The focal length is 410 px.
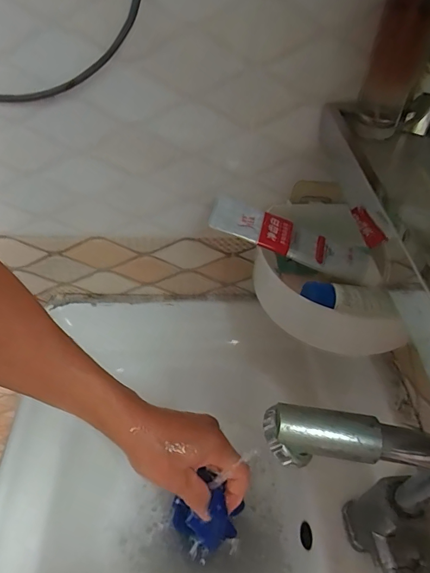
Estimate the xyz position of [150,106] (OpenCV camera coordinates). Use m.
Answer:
(-0.064, -0.177, 0.401)

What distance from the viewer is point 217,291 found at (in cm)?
61.4

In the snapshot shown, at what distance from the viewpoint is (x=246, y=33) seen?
1.173 feet

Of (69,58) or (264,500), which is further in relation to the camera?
(264,500)

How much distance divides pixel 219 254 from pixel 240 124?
0.187 m

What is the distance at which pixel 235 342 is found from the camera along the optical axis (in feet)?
1.971

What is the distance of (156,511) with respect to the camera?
1.700 feet

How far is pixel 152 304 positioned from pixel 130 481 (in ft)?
0.786

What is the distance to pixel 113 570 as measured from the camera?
47.0 cm

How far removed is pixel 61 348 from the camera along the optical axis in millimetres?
338

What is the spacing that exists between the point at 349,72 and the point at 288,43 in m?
0.068

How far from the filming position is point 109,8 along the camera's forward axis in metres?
0.341

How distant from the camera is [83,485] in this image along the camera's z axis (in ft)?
1.695

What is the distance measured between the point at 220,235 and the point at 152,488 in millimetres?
343

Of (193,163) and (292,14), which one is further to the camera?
(193,163)

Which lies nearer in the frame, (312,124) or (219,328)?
(312,124)

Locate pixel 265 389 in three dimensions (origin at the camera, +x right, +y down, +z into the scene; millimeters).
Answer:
(71, 145, 578)

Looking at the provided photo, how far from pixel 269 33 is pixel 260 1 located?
0.025m

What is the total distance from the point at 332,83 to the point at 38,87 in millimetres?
279

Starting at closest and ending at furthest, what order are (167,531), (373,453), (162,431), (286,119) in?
(373,453) < (162,431) < (286,119) < (167,531)

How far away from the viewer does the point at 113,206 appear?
1.607 ft

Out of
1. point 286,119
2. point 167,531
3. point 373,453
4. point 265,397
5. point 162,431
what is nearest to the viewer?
point 373,453

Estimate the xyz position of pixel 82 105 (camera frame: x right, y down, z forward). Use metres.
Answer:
(-0.130, -0.178, 0.399)
